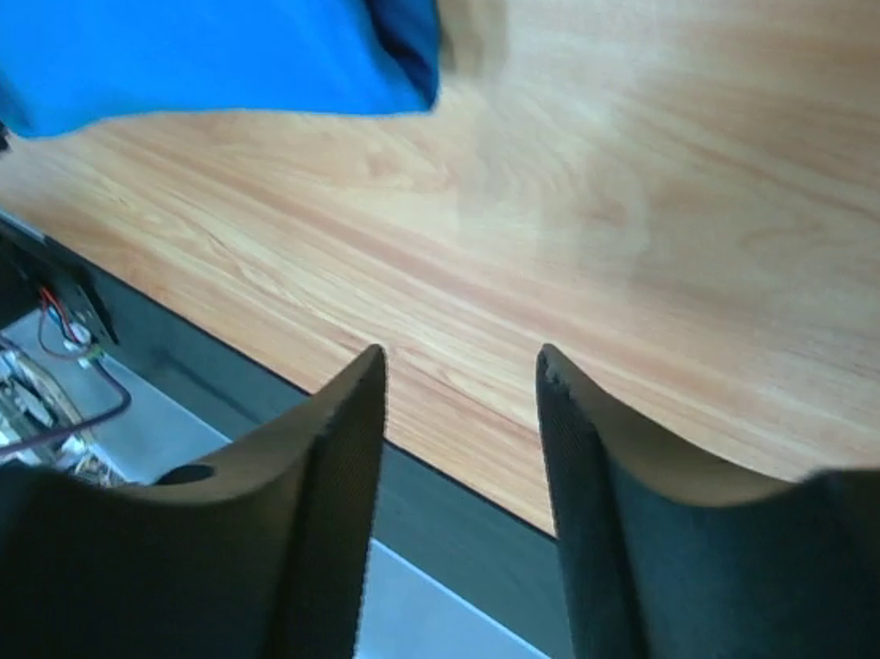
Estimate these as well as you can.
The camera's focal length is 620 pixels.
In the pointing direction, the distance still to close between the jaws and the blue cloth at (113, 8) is 75 millimeters.
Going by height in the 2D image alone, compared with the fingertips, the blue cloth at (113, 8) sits higher.
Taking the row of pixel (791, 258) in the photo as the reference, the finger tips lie below it.
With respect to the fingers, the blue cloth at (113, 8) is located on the left.
